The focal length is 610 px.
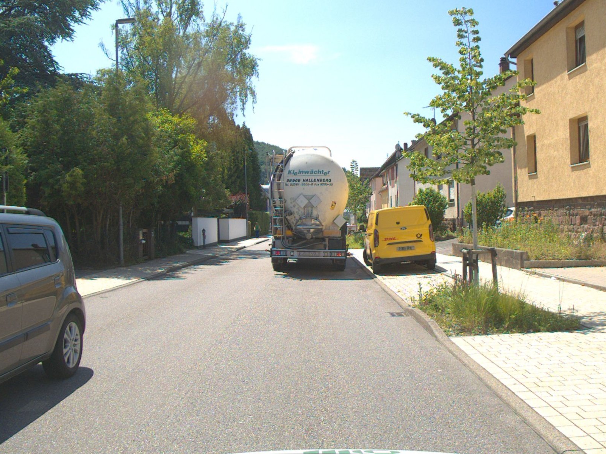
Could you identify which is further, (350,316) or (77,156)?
(77,156)

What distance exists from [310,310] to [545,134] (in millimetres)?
14120

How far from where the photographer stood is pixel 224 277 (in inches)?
709

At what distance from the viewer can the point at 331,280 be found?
677 inches

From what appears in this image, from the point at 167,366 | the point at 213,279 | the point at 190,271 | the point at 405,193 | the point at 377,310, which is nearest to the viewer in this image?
the point at 167,366

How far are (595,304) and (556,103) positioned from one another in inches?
480

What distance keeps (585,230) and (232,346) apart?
12.9 metres

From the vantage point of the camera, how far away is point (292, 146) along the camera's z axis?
752 inches

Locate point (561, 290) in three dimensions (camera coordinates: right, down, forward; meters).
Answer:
(5.10, 1.19, 11.95)

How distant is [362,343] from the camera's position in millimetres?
7934

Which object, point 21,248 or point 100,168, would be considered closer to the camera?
point 21,248

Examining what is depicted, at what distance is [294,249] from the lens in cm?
1830

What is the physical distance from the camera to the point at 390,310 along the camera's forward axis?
36.5 ft

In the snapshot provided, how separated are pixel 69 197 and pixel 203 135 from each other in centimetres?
1169

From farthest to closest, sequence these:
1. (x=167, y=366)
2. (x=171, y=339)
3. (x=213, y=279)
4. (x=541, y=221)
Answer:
(x=541, y=221) > (x=213, y=279) > (x=171, y=339) > (x=167, y=366)

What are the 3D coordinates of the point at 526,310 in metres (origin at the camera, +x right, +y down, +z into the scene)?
(3.18, 1.13, 8.65)

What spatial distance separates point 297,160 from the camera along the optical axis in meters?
18.5

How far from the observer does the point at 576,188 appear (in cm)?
1903

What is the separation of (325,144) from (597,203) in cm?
823

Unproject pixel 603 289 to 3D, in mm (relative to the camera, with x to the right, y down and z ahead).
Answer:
(5861, 1166, 11785)

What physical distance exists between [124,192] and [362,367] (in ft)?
51.0

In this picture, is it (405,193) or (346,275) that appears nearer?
(346,275)

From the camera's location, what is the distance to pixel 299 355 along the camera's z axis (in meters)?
7.26
